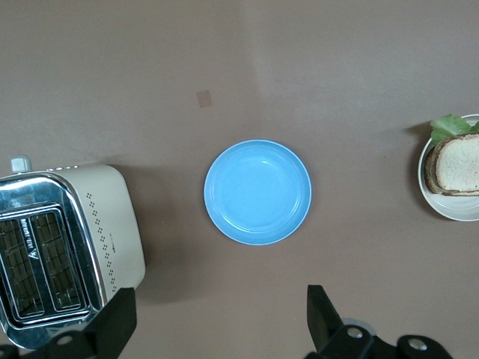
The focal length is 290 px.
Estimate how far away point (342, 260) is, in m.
0.579
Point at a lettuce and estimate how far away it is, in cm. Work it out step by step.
Position in the image: (447, 126)
Edge pixels: (449, 115), (456, 134)
Size in the image = sqrt((456 - 449)^2 + (134 - 115)^2) = 20 px
True size: about 3.7 cm
Depth = focal length * true size / size in the image = 290 * 3.7 / 20 = 53.6 cm
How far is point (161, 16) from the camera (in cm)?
52.4
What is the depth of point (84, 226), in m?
0.391
